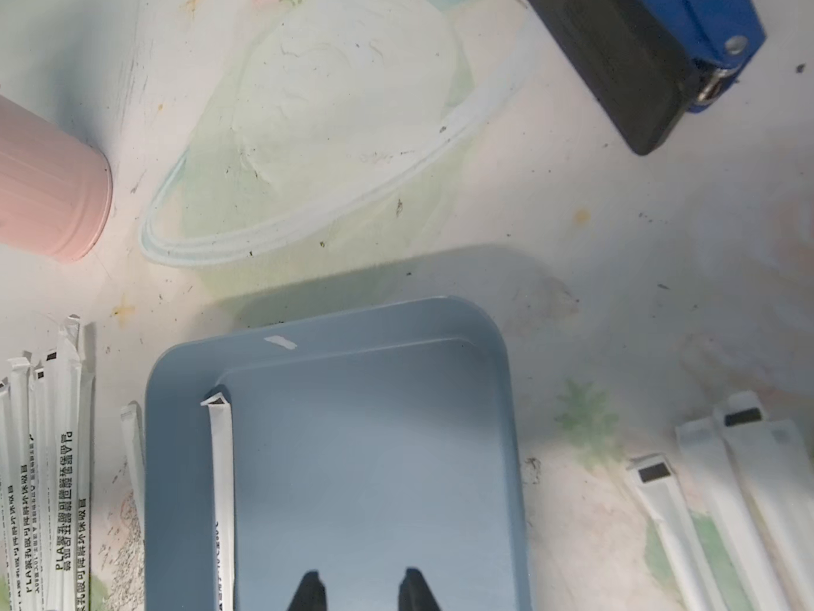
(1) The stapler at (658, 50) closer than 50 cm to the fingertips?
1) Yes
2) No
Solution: 1
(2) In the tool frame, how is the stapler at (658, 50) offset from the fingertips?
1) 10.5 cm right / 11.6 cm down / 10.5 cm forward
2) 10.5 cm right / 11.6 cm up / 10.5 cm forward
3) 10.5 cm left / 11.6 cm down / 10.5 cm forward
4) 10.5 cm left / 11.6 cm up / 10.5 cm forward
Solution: 2
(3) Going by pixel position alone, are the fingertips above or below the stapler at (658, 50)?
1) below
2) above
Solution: 1
